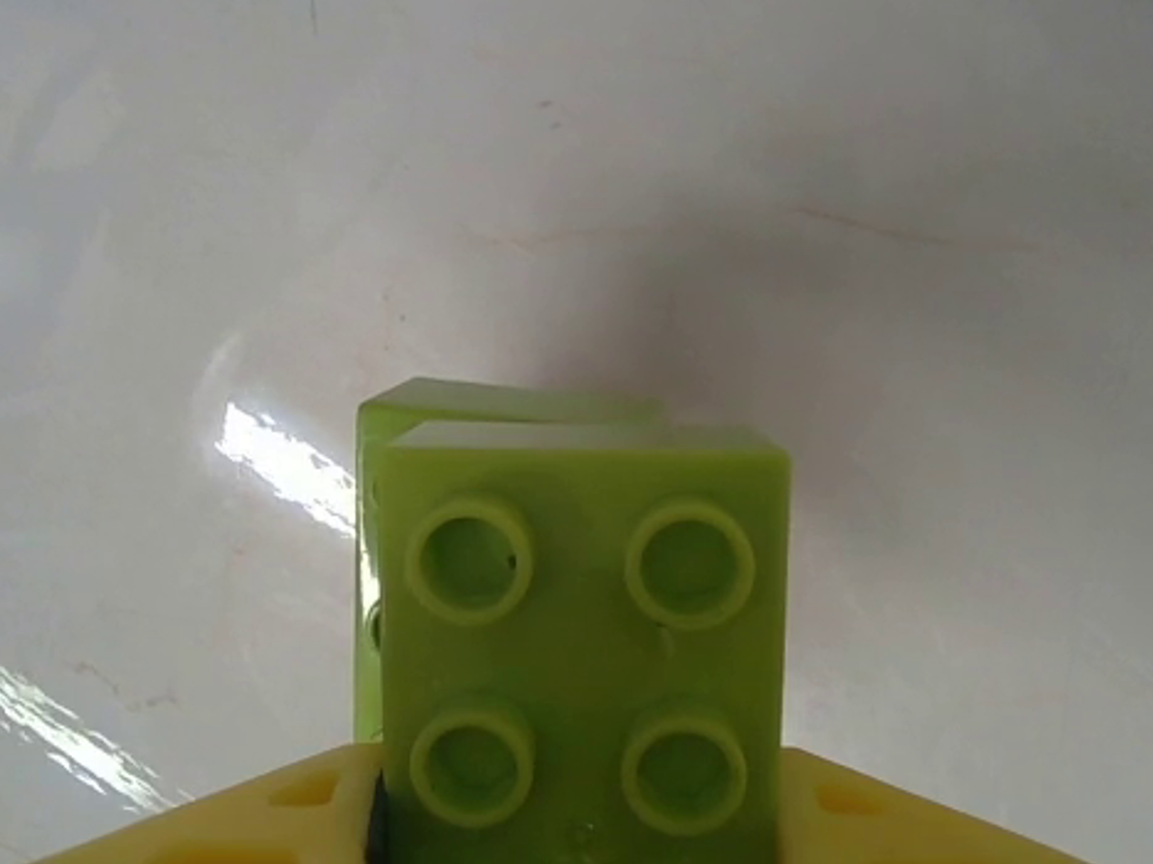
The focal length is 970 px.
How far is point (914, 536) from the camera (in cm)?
15.3
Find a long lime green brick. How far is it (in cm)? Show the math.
Position in the image: (586, 573)
Edge pixels: (386, 731), (778, 731)
Span in pixels = 778 − 386 = 392 px
Actual span ≈ 3.1 cm
Distance = focal length × actual span ÷ span in pixels = 970 × 3.1 ÷ 392 = 7.7 cm
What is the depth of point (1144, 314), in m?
0.140
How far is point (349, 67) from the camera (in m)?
0.153
